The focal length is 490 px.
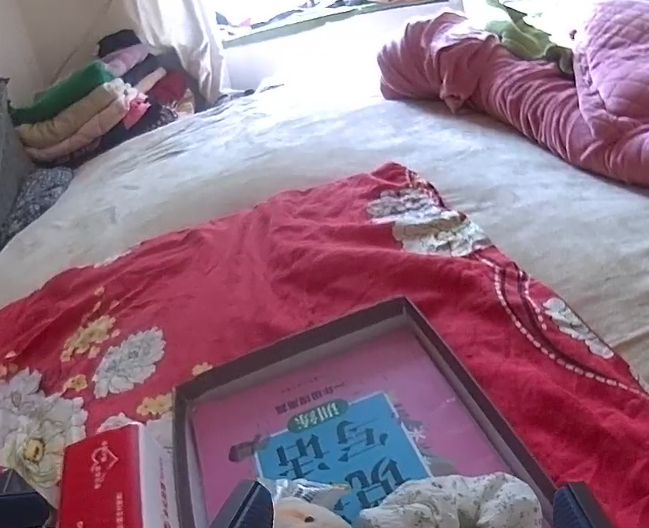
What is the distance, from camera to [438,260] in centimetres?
48.3

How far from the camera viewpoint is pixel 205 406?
0.411 meters

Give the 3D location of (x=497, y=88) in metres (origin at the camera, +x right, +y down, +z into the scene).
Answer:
(0.310, -0.346, 0.849)

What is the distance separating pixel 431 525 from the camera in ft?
0.670

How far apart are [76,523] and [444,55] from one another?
1.013 m

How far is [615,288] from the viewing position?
16.10 inches

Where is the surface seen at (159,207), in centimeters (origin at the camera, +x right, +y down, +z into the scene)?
(-34.2, -12.5, 97.0)

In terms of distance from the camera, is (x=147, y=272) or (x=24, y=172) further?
(x=24, y=172)

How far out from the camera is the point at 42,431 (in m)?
0.475

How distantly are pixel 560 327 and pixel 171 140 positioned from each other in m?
1.448

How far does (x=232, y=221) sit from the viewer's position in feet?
2.530

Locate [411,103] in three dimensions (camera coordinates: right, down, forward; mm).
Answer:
(196, -398, 1143)

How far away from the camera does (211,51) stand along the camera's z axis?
2.489 meters

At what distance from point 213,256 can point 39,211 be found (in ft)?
3.296

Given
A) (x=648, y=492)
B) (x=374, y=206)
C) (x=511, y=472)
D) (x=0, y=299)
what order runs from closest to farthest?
(x=648, y=492) < (x=511, y=472) < (x=374, y=206) < (x=0, y=299)

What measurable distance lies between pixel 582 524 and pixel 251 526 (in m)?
0.075

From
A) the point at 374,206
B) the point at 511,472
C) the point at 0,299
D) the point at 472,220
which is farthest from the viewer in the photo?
the point at 0,299

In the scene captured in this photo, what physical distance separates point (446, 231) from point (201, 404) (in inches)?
13.73

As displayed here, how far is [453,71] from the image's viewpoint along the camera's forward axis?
951 millimetres

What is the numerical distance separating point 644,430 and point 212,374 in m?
0.352

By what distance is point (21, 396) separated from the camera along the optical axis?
1.830 ft

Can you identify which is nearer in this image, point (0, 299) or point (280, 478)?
point (280, 478)

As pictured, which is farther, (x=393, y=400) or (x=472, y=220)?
(x=472, y=220)
